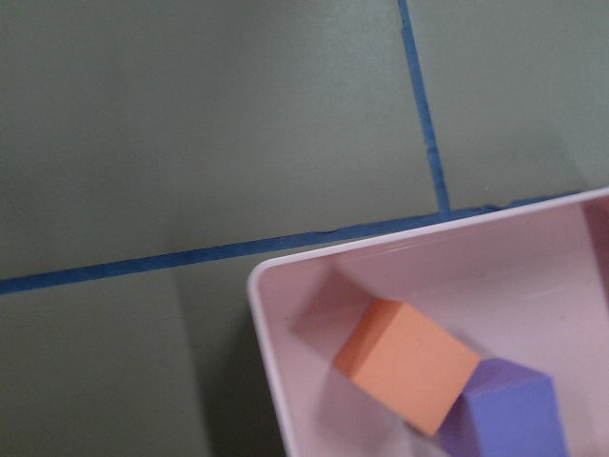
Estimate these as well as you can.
Input: Camera distance of point (481, 348)? (in centimetres)
Output: 35.1
Input: How much distance separates the camera from point (587, 170)? (in centimetres)
Output: 38.3
Input: Does the camera see point (559, 122) from a shorter distance than point (57, 435)? (Y/N)
Output: N
Input: what depth is point (171, 358) at
(in centimetres)
Output: 31.8
Input: how far is point (481, 348) from point (121, 260) in real life
(in centimetres)
Output: 28.4
Input: Tell me how far into the scene point (121, 260) sits, measured from the camera. (in centimetres)
Output: 31.9
Input: If I'm looking through this camera, how far away is point (304, 247)? (in centimetres)
Output: 34.0
Input: Let me check the distance from point (57, 435) to point (587, 170). (in centimetres)
Output: 46.5
